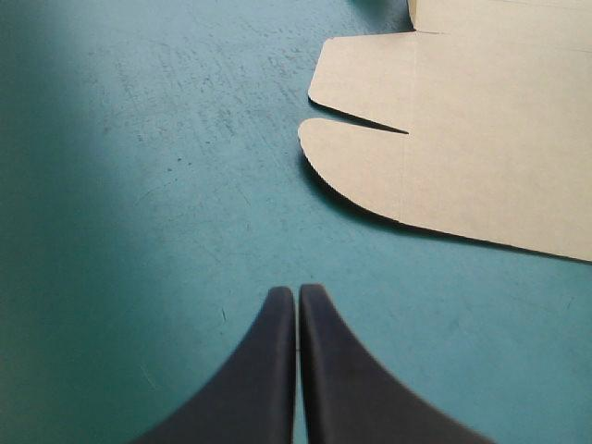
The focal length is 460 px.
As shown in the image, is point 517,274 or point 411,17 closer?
point 517,274

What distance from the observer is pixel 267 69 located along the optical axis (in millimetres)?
472

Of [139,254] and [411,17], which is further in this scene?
[411,17]

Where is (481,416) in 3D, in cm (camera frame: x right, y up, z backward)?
(10.5, -12.1, -25.7)

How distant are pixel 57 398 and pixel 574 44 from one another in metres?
0.575

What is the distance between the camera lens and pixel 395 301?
0.302m

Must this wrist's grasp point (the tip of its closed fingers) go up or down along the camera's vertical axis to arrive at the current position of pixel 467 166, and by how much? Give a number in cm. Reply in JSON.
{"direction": "up", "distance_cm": 5.8}

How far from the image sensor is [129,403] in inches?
10.19

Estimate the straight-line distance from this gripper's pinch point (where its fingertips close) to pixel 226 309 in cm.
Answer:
18.6

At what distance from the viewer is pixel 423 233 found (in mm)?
338

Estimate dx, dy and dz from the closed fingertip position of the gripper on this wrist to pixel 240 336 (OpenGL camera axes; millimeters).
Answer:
(-34, -54, -165)

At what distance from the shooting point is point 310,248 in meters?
0.328

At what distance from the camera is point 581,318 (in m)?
0.296

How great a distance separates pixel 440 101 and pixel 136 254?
0.307m

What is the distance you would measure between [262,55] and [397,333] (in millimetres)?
325

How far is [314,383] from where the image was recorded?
7.8cm

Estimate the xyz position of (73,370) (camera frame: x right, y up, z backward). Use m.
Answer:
(-0.128, -0.101, -0.271)

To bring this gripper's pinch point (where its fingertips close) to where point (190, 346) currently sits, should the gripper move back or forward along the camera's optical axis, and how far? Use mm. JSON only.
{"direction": "forward", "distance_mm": 161}

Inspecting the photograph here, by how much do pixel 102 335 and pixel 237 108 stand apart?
9.14 inches

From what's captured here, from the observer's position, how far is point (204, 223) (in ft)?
1.119

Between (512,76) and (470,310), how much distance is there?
28.0 cm

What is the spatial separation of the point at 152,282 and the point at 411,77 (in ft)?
1.047

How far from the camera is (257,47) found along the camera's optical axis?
1.637 ft

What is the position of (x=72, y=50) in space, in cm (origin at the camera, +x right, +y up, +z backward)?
(-23.2, 15.7, -48.8)

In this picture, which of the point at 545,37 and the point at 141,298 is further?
the point at 545,37
